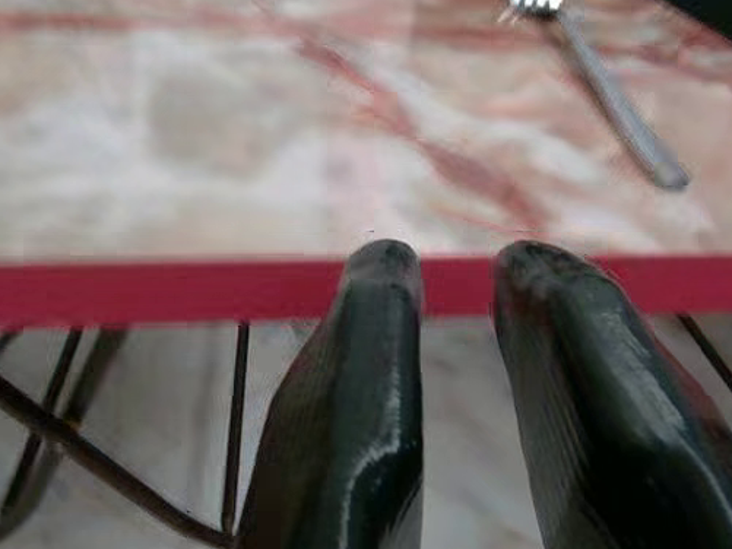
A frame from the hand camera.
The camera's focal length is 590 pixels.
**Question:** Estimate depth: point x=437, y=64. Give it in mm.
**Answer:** 257 millimeters.

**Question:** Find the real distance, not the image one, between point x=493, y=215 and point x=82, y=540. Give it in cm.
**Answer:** 86.4 centimeters.

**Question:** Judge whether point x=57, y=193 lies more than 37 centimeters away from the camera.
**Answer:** No.

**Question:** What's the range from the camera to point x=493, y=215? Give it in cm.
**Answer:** 18.6 centimeters.

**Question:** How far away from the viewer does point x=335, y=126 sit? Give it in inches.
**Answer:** 8.4 inches.

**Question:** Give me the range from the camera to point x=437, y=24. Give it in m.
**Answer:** 0.292 meters.

